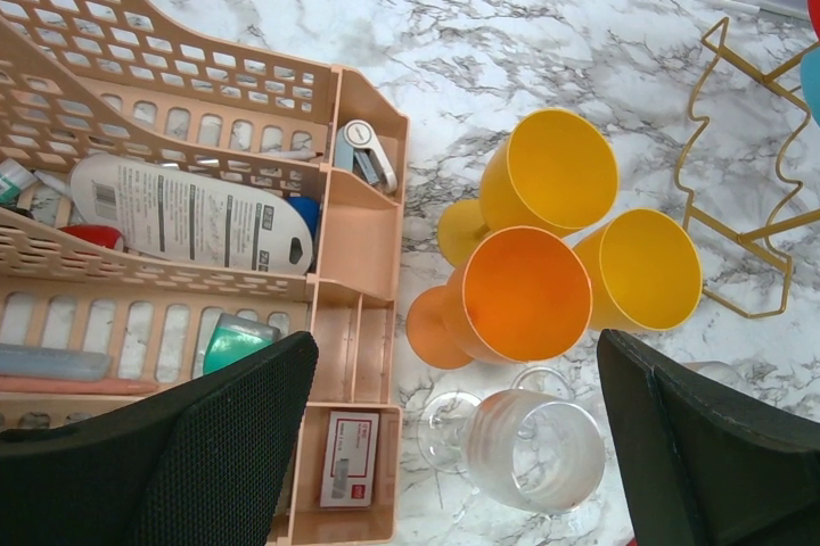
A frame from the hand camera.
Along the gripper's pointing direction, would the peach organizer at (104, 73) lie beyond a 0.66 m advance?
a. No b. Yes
a
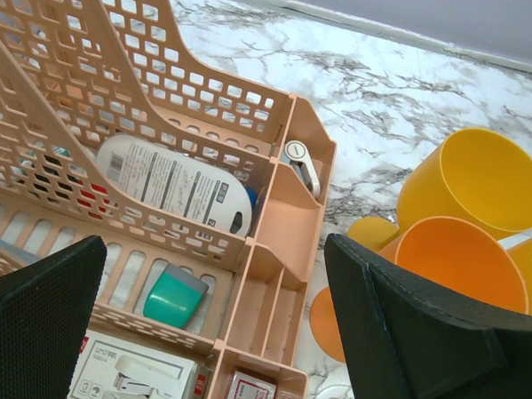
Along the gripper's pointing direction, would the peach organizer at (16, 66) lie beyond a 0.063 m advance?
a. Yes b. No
a
